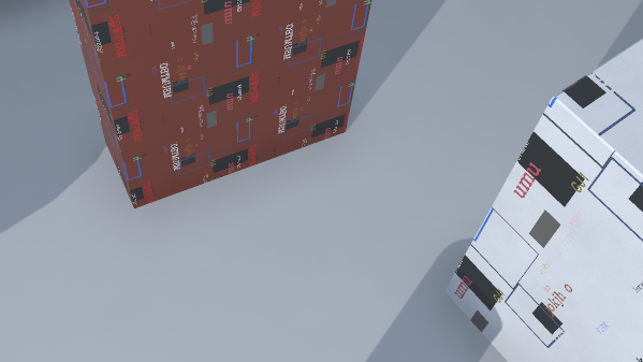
How far is the surface at (530, 268) from me, looking through this camera? A rough figure will do.
0.40 m

Is the camera closer to the surface at (509, 268) than to the surface at (384, 309)? Yes or no?
yes

What is the depth value of the surface at (95, 117)? A rough figure will do.
0.55 m

Is the surface at (508, 208) nearer the camera than the surface at (471, 337), or is it the reverse?
the surface at (508, 208)

Say the depth of the surface at (98, 15). A rough figure will do.
0.36 m

Any idea how far the surface at (508, 208) is from the surface at (95, 117)? A rough figure will do.
0.31 m

